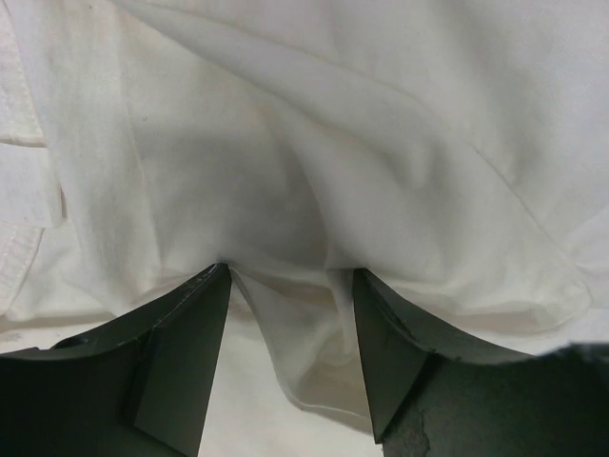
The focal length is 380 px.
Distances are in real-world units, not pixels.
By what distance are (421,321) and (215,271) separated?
0.247 feet

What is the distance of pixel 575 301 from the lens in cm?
15.9

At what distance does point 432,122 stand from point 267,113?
55 mm

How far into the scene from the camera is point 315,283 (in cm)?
16.1

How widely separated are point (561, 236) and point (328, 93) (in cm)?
11.1

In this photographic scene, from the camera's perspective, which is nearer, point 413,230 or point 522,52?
point 522,52

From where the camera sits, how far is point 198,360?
110mm

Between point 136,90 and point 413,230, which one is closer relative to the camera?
point 136,90

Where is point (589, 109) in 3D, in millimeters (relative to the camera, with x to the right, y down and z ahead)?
(96, -41, 123)

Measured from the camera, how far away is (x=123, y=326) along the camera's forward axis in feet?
0.282

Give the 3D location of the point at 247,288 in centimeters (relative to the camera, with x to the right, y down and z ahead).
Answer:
(-2.4, 2.4, 16.2)

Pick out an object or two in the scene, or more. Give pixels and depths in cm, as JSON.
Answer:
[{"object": "cream-white shirt", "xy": [314, 191], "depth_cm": 13.9}]

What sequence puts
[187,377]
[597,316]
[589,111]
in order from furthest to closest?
[597,316]
[589,111]
[187,377]

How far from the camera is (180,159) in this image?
0.133m

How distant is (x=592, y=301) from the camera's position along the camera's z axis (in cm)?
15.9

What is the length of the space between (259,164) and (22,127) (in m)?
0.079

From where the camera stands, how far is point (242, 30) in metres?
0.109

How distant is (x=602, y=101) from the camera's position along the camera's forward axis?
12.1cm
